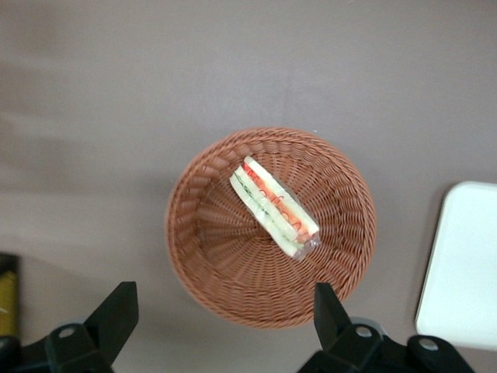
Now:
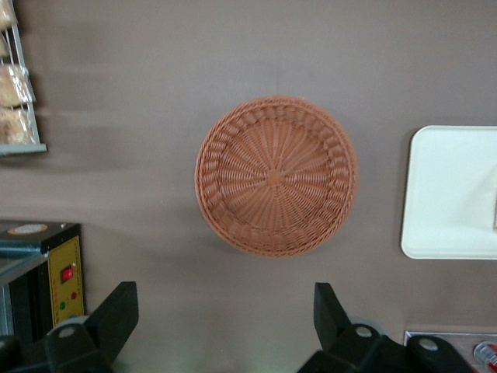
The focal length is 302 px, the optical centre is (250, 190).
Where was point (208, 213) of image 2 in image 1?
[179, 265]
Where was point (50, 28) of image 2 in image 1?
out of view
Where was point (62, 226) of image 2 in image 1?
out of view
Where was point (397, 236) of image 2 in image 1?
[412, 311]
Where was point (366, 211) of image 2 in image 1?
[378, 277]
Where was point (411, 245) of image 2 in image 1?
[428, 323]
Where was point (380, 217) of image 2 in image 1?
[393, 286]
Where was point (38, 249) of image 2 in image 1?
out of view
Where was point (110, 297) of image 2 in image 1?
on the gripper
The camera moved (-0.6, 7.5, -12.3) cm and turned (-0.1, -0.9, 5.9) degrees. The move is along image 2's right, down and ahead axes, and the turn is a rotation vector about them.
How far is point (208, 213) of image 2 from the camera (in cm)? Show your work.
Same point in image 1: (179, 265)
Lens distortion: small
Without the rotation = (179, 265) rotated by (0.1, 0.9, -5.9) degrees = (192, 271)
Disparity in y = 271 - 213 = 58 px
Pixels from centre = 271 - 190 = 81 px
Depth = (focal length × move down - pixels from centre × move ahead) / disparity = (302 × 7.5 - 81 × (-12.3)) / 58 = (2265 - (-996.3)) / 58 = 3261.3 / 58 = 56.2 cm
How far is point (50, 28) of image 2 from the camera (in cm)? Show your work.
Same point in image 1: out of view, so can't triangulate
Estimated depth ≈ 55.7 cm
